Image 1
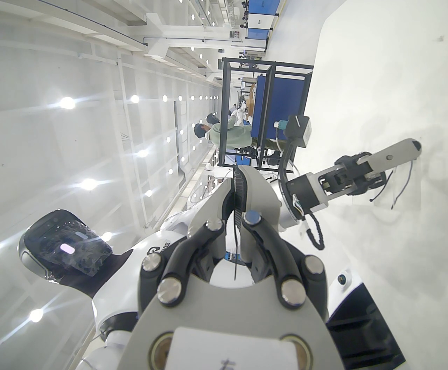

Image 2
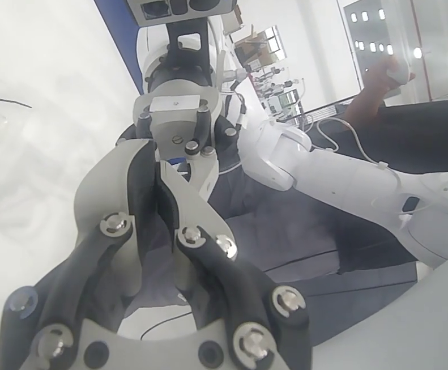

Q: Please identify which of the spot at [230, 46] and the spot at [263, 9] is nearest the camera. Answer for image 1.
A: The spot at [263, 9] is closer.
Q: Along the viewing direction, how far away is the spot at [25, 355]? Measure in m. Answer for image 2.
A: Somewhere near 0.06m.
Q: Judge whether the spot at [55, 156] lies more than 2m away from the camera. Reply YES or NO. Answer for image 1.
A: YES
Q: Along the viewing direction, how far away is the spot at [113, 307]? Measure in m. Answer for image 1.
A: The camera is 0.37m from the spot at [113, 307].
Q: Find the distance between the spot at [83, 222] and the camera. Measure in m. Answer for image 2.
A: Estimated at 0.09m.
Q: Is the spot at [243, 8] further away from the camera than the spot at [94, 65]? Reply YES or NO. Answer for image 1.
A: YES
